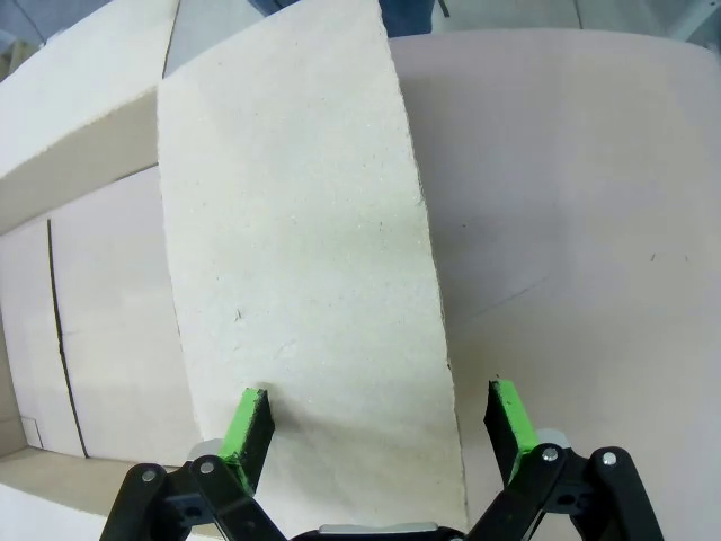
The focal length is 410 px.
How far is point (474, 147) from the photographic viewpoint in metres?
0.256

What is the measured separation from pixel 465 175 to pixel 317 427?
0.189 metres

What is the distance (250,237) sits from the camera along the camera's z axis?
0.485 ft

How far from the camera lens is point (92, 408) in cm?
31.2

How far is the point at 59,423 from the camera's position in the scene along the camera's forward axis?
324 mm

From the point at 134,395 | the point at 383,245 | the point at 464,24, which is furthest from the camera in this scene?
the point at 464,24

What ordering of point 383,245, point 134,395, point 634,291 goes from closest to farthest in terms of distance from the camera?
point 383,245 < point 634,291 < point 134,395

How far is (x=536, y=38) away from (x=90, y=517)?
1.536 ft

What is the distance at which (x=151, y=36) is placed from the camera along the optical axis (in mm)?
206

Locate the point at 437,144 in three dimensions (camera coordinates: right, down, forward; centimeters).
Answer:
(5.1, -9.0, 26.0)

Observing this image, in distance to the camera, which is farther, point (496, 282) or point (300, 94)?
point (496, 282)

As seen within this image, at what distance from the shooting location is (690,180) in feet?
0.746

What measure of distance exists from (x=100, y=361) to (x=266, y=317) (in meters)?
0.263

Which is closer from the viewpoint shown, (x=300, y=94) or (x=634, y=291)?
(x=300, y=94)

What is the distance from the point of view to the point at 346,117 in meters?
0.131

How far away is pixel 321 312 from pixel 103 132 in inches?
8.28

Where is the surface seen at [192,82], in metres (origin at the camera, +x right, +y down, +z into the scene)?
(-0.078, -0.090, 0.161)

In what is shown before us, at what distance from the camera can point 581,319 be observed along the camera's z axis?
24.4cm

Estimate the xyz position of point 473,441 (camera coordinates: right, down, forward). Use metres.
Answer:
(0.076, 0.110, 0.256)

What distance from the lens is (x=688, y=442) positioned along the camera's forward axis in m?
0.226

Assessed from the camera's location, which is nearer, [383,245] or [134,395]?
[383,245]

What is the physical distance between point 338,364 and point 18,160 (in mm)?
285

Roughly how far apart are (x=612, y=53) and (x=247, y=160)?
0.283 m
